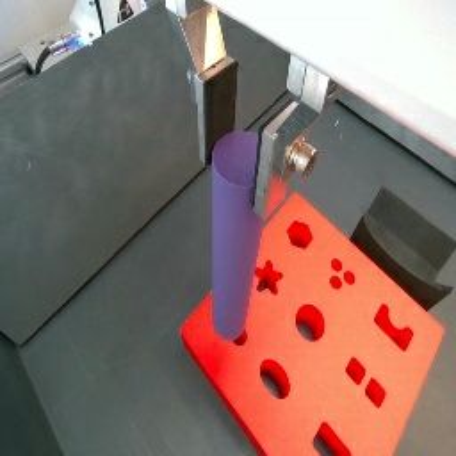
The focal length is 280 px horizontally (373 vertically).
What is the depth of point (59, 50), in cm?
62.8
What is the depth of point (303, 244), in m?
0.42
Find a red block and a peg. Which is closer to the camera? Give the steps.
Red block: at (355, 401), depth ≈ 30.2 cm
Peg: at (234, 241), depth ≈ 18.0 cm
Compare the depths: 18.0 < 30.2
Answer: peg
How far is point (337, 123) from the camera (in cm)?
56.2
